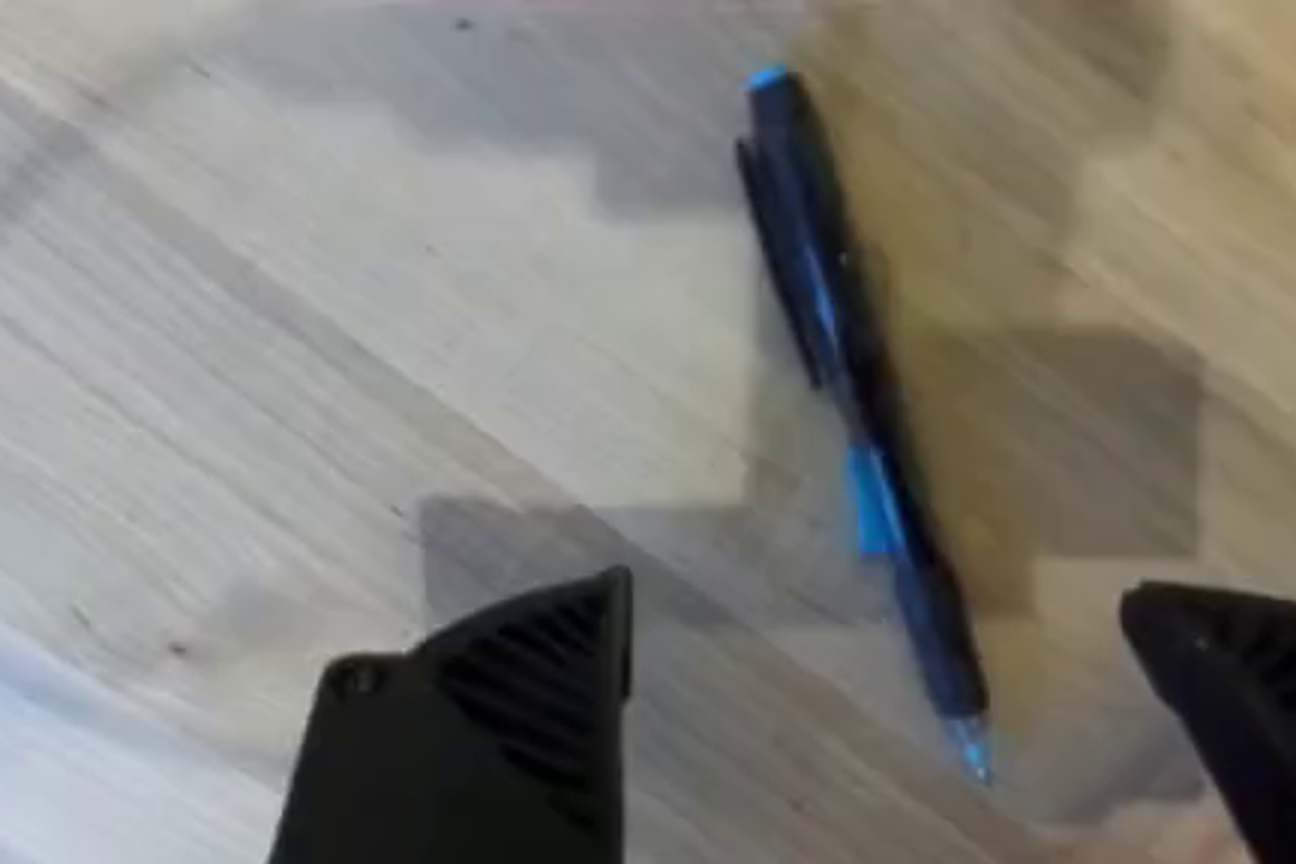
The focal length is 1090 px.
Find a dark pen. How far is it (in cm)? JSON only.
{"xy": [784, 163], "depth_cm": 19.6}
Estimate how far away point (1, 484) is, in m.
0.214
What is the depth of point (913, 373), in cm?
21.1
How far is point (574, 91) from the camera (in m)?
0.198
